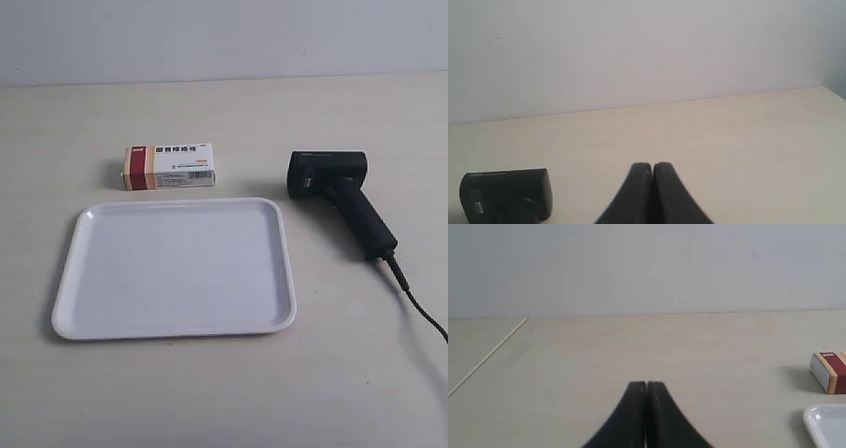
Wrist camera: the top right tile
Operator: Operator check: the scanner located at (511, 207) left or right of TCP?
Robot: My answer: left.
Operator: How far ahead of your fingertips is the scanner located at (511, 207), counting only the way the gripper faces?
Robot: 7.4 inches forward.
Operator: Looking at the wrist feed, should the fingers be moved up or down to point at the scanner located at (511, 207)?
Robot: Shift down, then it points at the scanner located at (511, 207).
